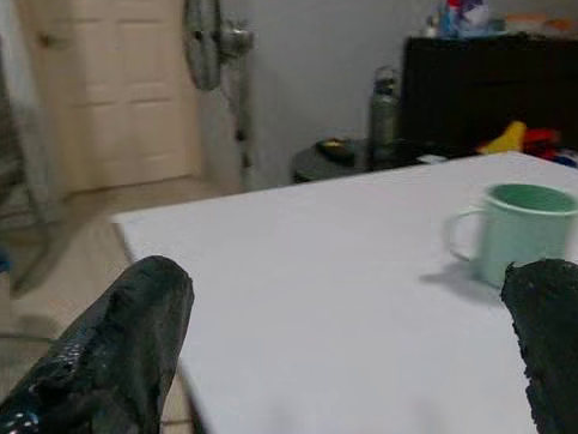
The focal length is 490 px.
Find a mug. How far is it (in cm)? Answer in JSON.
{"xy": [529, 218], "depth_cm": 37.3}
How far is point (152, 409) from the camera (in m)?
0.078
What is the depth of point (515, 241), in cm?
38.4
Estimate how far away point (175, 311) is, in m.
0.092
